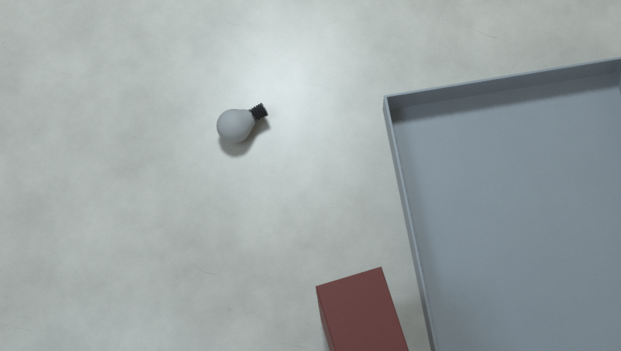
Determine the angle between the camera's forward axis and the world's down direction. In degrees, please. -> 18°
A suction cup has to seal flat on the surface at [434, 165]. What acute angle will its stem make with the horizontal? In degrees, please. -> 90°
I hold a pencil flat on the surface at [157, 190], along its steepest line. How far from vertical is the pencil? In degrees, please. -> 90°
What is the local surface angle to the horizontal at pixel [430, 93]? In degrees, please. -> 90°
